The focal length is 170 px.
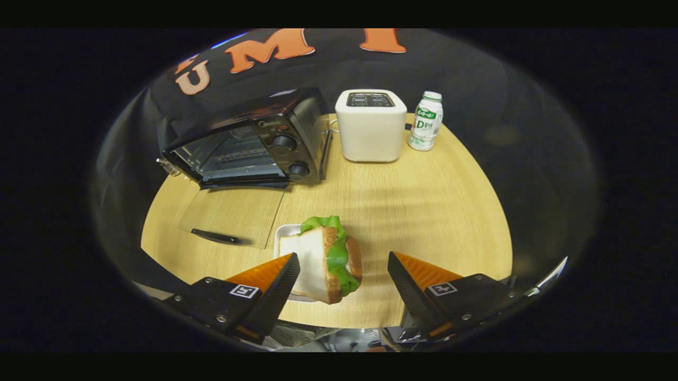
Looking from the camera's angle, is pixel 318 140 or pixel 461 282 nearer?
pixel 461 282

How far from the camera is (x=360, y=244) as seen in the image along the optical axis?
250 mm

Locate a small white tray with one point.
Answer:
(283, 232)

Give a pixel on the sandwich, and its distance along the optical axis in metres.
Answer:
(324, 259), 0.140 metres

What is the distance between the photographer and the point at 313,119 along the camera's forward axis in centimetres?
26.7

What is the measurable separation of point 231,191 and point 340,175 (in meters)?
0.262

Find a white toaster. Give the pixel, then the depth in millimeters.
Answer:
(371, 127), 266 millimeters

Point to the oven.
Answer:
(249, 141)

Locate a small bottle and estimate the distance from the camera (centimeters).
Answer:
(426,122), 29.8 centimeters

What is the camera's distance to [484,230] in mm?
236

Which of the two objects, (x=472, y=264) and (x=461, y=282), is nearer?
(x=461, y=282)

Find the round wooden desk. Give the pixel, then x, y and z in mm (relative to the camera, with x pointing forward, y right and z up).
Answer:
[424,211], at (274, 138, -28)

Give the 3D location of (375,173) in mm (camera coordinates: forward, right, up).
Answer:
(336, 63, 54)

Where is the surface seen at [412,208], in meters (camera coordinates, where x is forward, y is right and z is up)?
(0.280, 0.118, -0.022)

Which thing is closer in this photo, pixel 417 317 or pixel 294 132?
pixel 417 317

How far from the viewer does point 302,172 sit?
0.266m

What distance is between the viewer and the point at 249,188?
0.349 metres

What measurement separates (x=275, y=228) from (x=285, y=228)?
0.141 ft

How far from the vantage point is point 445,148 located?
1.238 ft

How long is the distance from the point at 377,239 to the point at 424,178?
0.572ft

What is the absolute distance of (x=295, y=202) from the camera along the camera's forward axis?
1.016 ft

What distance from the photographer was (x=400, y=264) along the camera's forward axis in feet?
0.392

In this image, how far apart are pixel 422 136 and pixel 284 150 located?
288 mm
